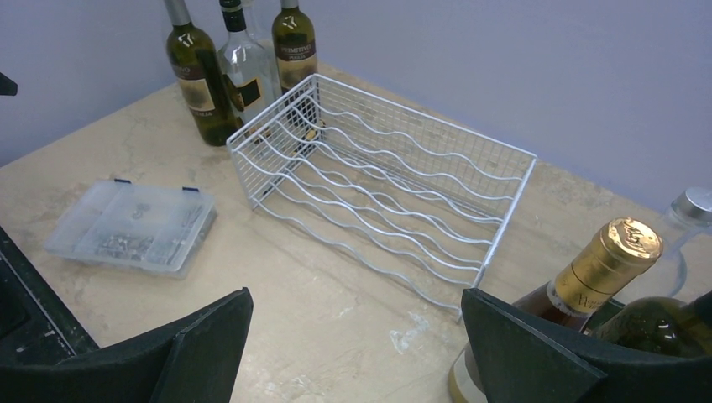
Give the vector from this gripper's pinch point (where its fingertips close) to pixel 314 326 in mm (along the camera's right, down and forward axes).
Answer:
(-62, 124, 339)

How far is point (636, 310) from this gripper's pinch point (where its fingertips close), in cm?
28.1

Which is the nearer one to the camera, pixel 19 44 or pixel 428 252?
pixel 428 252

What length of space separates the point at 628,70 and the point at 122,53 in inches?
36.45

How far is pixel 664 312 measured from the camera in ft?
0.92

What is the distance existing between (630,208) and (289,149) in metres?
0.62

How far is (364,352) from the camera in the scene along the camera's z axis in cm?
46.3

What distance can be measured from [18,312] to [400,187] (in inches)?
22.71

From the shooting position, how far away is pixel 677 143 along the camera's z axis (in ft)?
1.80

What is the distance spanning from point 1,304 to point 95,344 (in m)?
0.15

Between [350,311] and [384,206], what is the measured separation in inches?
7.44

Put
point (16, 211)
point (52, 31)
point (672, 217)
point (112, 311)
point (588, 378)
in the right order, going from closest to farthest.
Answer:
point (588, 378), point (672, 217), point (112, 311), point (16, 211), point (52, 31)

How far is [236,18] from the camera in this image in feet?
1.68

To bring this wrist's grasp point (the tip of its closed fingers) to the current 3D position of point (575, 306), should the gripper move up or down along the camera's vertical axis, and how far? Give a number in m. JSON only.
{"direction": "down", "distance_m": 0.028}

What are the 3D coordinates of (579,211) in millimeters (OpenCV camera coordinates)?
(372, 9, 619)

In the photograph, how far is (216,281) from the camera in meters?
0.52

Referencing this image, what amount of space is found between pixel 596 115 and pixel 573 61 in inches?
3.89

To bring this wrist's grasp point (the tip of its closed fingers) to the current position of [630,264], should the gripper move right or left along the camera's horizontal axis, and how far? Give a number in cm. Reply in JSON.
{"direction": "right", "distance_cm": 14.0}

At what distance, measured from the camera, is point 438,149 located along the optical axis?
71.2 centimetres

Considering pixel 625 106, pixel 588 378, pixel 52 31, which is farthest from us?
pixel 52 31

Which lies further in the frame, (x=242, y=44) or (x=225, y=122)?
(x=225, y=122)

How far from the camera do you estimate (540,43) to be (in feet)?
1.92

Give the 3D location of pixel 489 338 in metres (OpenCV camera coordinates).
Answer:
(0.041, 0.042, 0.115)

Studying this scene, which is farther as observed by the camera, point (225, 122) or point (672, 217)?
point (225, 122)

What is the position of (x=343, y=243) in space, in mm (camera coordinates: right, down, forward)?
(-29, 59, 566)

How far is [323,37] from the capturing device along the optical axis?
877mm

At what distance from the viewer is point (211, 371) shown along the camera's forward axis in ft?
0.34
